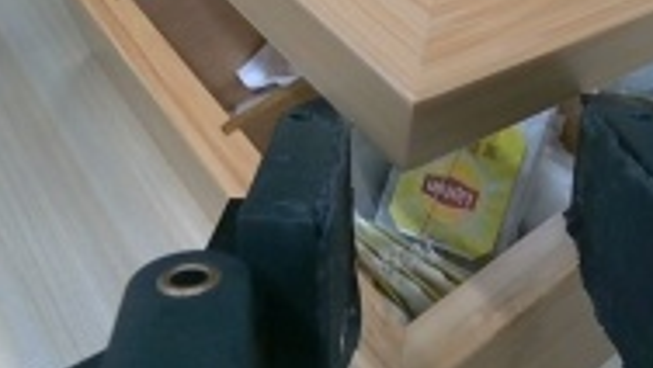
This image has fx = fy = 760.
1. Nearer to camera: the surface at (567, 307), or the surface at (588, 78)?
the surface at (588, 78)
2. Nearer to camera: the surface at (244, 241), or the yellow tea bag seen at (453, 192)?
the surface at (244, 241)
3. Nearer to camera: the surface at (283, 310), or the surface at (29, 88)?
the surface at (283, 310)
